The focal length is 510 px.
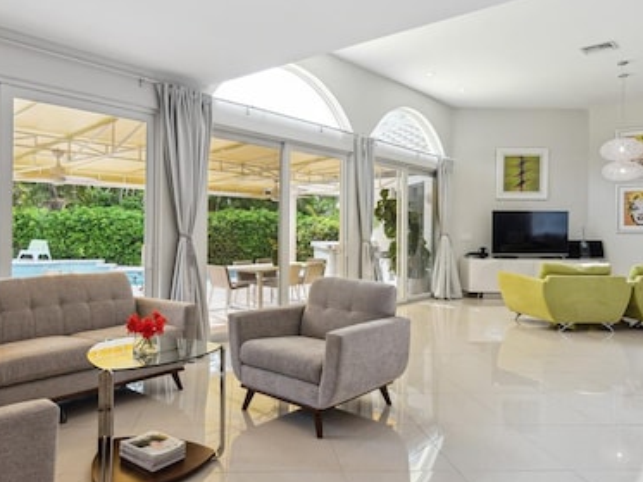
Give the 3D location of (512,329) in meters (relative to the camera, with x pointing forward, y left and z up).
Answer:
(6.80, -2.34, -1.09)

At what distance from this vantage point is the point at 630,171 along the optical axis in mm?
7699

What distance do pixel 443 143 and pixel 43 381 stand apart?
8.03m

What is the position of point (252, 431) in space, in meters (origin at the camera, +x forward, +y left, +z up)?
(3.18, 0.44, -1.17)

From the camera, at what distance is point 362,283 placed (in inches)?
152

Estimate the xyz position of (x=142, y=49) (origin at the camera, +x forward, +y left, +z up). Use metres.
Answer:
(4.07, 1.49, 1.60)

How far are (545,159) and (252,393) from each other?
8361 millimetres

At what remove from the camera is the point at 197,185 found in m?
5.02

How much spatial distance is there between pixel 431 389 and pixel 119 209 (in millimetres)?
3118

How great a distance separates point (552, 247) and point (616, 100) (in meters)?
2.73

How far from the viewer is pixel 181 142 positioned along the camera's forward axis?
481 cm

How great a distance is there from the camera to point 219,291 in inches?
223

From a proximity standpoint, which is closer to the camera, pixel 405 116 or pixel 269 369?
pixel 269 369

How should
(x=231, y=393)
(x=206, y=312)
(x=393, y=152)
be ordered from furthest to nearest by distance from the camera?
(x=393, y=152), (x=206, y=312), (x=231, y=393)

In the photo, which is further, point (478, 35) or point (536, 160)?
point (536, 160)

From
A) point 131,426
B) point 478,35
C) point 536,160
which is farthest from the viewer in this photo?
point 536,160

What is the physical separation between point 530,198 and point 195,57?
7626mm

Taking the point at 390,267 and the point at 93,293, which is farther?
the point at 390,267

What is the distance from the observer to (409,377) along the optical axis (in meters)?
4.50

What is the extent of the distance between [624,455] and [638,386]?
1599 millimetres

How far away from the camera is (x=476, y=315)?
7779mm

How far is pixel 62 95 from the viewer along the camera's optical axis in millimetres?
4066

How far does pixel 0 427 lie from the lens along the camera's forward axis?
1653 millimetres
